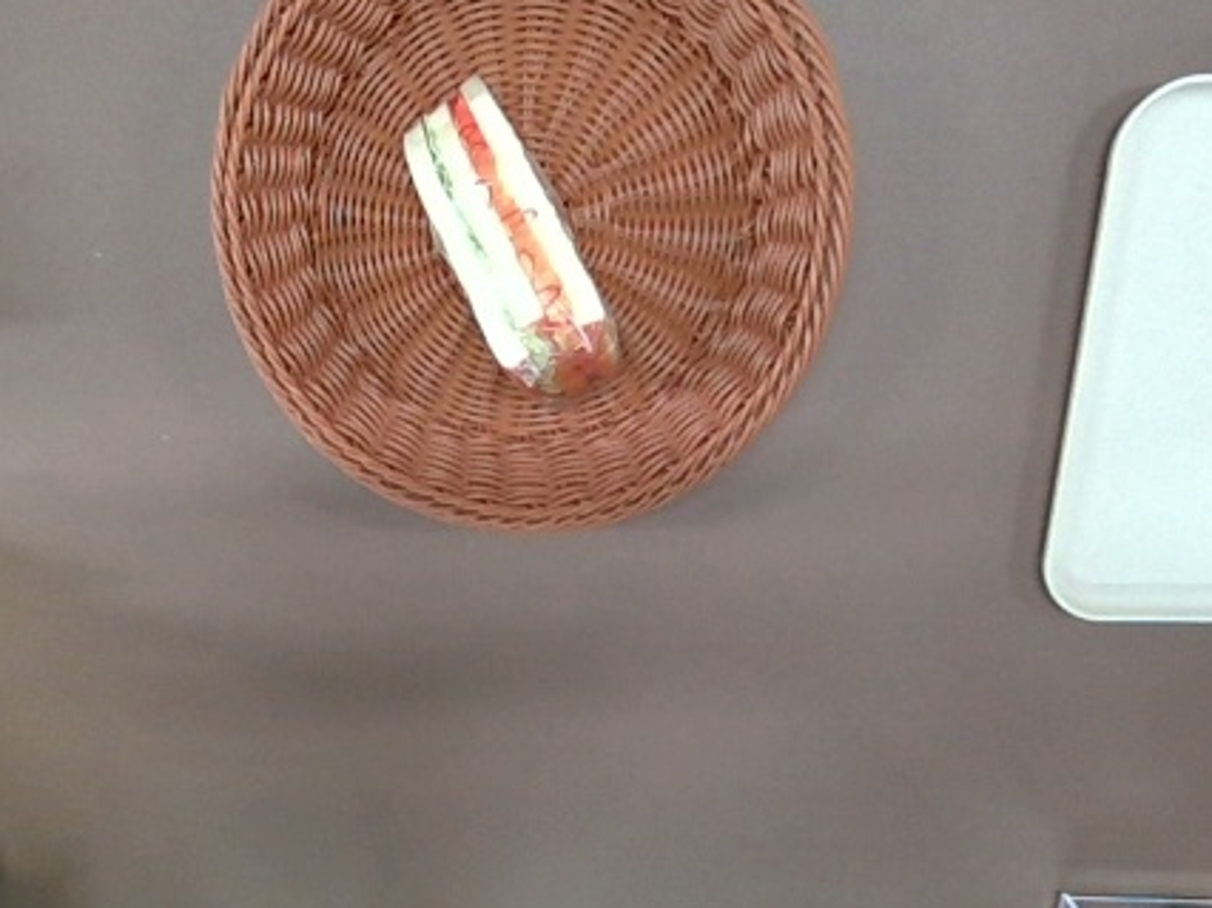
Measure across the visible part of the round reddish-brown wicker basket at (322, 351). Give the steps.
Physical size: about 29.1 cm
Edges: (214, 226), (849, 226)
Size in pixels = 849 - 214 = 635 px
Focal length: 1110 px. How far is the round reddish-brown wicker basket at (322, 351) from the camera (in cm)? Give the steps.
Depth = focal length * physical size / size in pixels = 1110 * 29.1 / 635 = 50.9 cm
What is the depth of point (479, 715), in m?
0.655
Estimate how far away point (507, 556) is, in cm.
61.7
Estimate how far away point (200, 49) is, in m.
0.536
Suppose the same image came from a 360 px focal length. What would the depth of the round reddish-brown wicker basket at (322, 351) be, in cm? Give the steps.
Depth = focal length * physical size / size in pixels = 360 * 29.1 / 635 = 16.5 cm
